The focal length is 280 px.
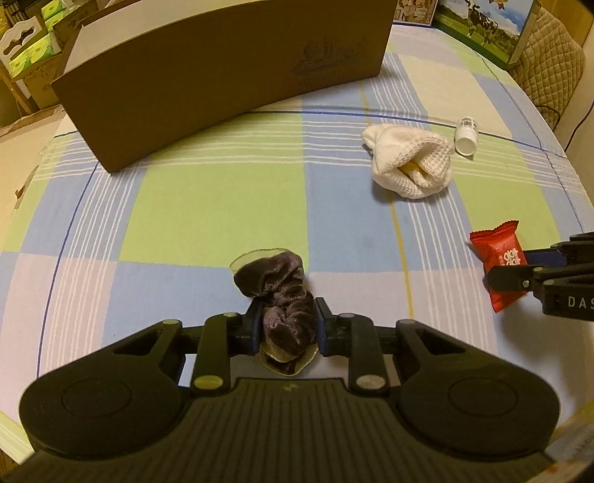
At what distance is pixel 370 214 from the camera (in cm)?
21.0

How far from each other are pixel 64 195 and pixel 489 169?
0.46 m

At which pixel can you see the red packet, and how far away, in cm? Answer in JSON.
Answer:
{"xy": [497, 260], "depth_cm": 16.8}

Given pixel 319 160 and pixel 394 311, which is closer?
pixel 394 311

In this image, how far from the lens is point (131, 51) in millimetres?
144

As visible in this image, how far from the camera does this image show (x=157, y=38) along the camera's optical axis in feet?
0.48

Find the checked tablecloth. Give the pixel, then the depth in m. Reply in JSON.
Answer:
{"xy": [185, 207], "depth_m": 0.210}

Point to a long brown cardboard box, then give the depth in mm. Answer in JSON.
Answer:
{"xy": [223, 70], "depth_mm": 204}

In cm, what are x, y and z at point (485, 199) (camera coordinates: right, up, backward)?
(19.1, 3.5, -22.1)

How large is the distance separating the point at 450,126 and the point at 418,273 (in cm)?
19.8

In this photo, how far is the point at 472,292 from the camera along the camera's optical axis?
7.01 inches

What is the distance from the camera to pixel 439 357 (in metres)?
0.07

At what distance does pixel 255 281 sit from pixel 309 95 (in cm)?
22.9

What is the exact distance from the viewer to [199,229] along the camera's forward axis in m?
0.20

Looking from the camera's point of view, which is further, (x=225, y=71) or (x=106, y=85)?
(x=225, y=71)

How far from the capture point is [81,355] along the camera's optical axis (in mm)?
149

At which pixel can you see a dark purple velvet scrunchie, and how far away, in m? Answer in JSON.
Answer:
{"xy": [278, 293], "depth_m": 0.136}

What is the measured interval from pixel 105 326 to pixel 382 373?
189 millimetres

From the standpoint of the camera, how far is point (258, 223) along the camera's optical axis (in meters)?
0.20

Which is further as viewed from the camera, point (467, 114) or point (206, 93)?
point (467, 114)

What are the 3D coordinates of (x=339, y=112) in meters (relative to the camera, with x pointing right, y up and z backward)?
(0.051, 0.129, -0.267)
